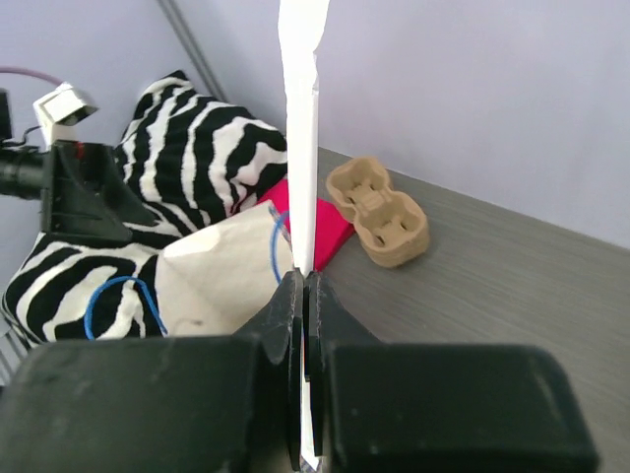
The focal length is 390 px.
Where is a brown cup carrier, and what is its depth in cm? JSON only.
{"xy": [390, 224], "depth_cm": 67.3}
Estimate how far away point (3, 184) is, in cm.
43.5
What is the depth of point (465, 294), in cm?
61.9
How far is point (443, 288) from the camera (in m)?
0.636
